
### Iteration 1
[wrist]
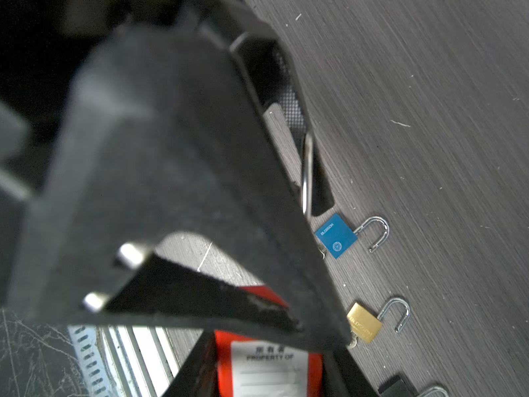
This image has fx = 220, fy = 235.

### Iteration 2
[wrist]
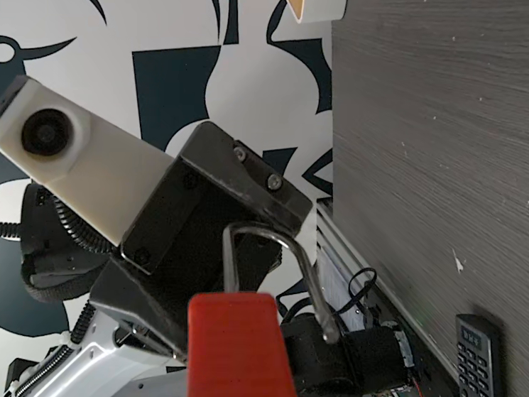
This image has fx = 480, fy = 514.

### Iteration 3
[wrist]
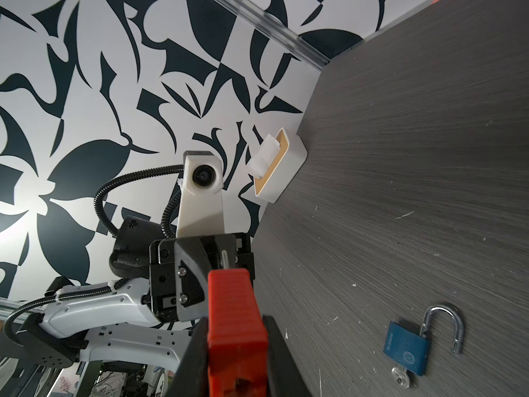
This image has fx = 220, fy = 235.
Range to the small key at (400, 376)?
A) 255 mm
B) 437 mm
A
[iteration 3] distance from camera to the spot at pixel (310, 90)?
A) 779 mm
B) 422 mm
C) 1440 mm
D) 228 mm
A
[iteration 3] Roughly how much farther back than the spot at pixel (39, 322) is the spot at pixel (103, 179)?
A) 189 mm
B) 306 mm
B
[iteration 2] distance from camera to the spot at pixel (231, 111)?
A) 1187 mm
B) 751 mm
B
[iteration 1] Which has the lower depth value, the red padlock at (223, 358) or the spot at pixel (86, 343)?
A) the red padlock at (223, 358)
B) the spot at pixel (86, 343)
A
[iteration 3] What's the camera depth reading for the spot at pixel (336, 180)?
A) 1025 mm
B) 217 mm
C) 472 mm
C
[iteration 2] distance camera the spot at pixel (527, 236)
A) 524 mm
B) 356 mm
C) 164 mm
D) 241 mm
B
